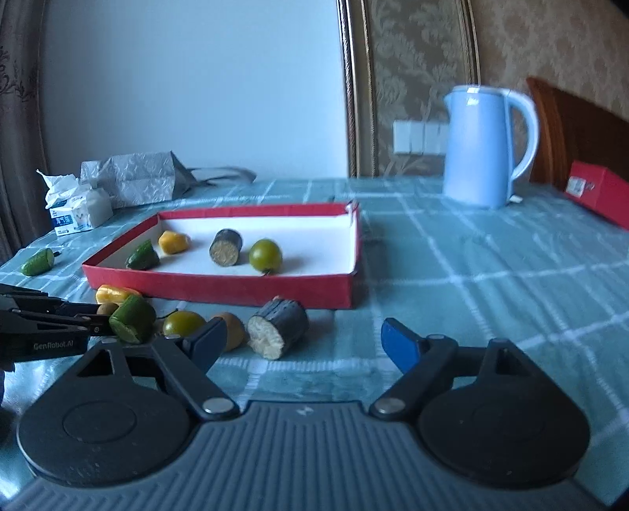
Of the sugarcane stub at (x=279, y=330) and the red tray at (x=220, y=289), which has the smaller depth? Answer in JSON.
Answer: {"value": "sugarcane stub"}
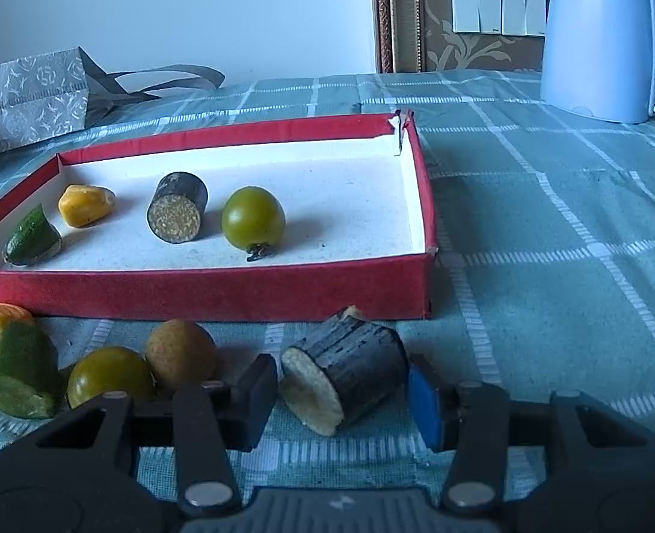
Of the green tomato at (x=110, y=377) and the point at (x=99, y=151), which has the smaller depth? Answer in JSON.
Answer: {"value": "green tomato at (x=110, y=377)"}
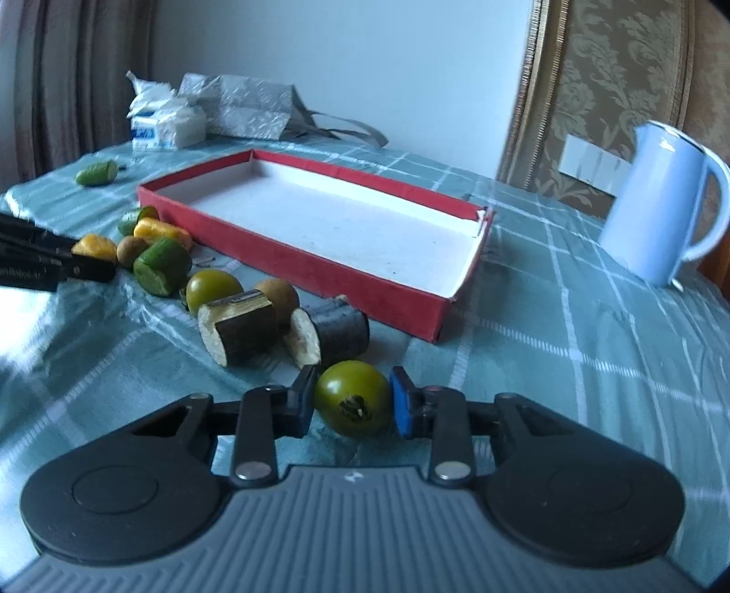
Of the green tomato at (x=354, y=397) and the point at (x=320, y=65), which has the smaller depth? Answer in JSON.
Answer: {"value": "green tomato at (x=354, y=397)"}
